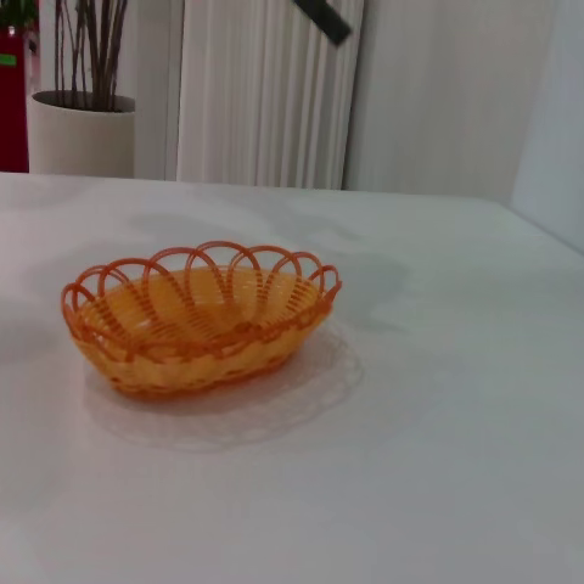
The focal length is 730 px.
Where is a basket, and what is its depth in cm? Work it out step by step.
Pixel: (196, 316)
Opposite edges: (75, 345), (341, 286)
Size in the image = √((341 − 75)² + (345 − 286)²) = 272 px
True size ≈ 16.1 cm
Depth = focal length × true size / size in the image = 730 × 16.1 / 272 = 43.2 cm
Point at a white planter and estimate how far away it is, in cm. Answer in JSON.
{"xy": [80, 132], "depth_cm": 214.3}
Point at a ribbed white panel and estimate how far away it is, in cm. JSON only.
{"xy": [263, 90], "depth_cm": 168.9}
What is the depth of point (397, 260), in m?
0.656
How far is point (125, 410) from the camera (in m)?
0.379
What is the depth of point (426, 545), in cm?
31.7
